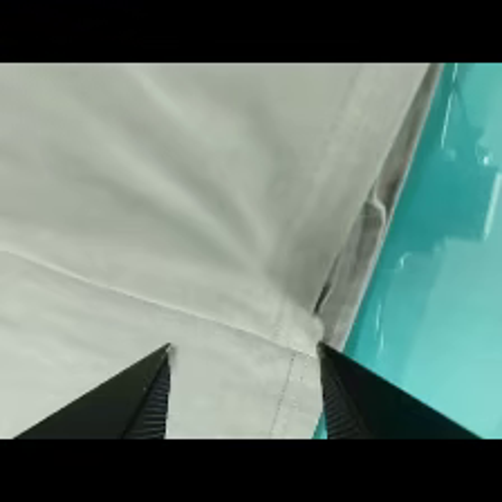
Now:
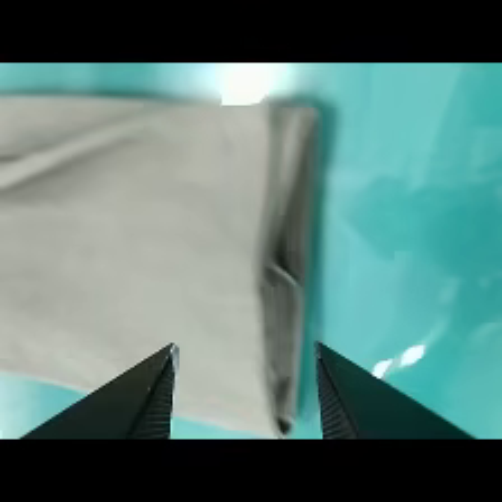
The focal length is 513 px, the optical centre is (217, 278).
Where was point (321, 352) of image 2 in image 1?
on the gripper
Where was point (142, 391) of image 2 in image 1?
on the gripper
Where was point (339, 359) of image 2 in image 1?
on the gripper
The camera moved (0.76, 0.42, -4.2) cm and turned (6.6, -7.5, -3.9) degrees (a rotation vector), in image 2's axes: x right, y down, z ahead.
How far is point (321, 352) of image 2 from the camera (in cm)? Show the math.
In image 1: it moves with the camera, so can't triangulate
Estimated depth ~ 15.7 cm
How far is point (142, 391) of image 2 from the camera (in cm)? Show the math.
In image 1: it moves with the camera, so can't triangulate
Estimated depth ~ 13.0 cm
